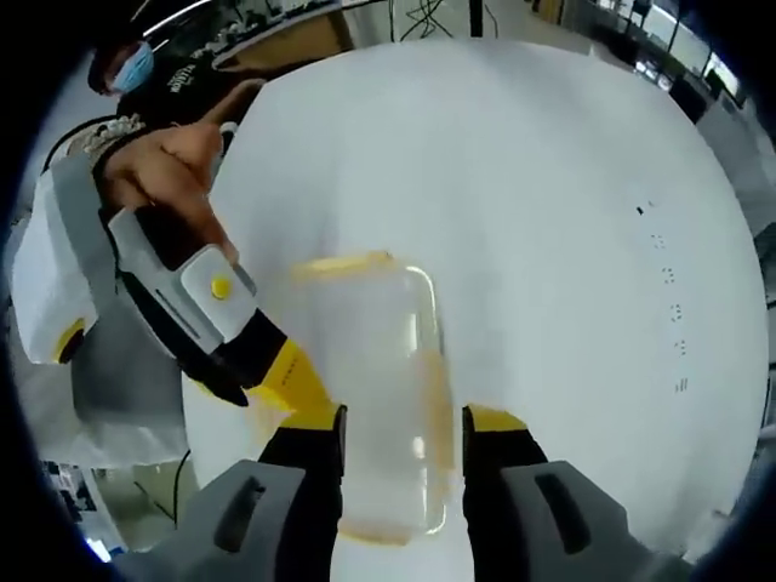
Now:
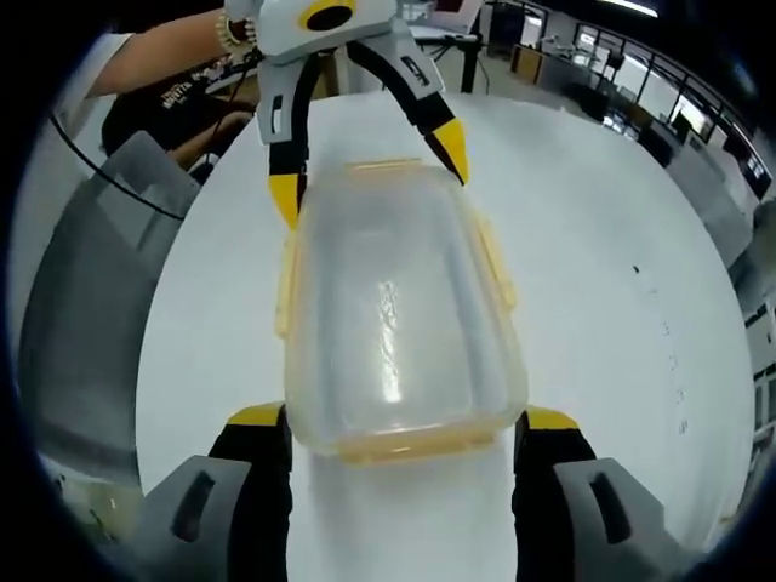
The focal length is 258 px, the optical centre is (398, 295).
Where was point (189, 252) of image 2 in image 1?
[222, 214]
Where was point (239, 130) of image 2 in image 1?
[253, 96]
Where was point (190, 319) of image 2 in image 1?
hidden
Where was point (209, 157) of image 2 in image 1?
[227, 125]
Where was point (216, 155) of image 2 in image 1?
[234, 123]
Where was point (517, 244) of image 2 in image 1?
[514, 182]
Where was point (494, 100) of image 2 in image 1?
[503, 45]
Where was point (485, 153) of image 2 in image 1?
[489, 98]
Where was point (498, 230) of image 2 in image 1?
[497, 170]
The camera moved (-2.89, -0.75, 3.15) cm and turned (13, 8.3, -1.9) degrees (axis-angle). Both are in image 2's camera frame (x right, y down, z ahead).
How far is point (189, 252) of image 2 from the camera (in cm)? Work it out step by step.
Same point in image 1: (222, 214)
Lens distortion: too large to triangulate
Depth ≈ 23.1 cm
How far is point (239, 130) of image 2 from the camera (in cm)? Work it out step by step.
Same point in image 1: (253, 96)
Lens distortion: too large to triangulate
Depth ≈ 57.0 cm
